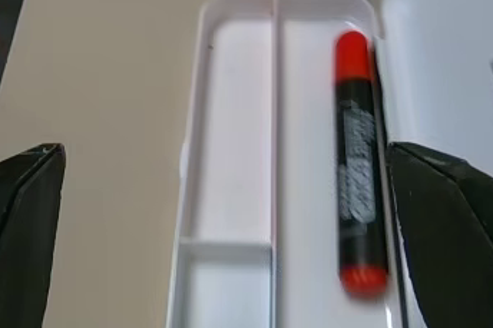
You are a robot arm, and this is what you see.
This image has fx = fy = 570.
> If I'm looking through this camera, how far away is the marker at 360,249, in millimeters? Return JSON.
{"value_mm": 205}
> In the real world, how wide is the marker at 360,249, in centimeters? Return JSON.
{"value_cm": 1.6}
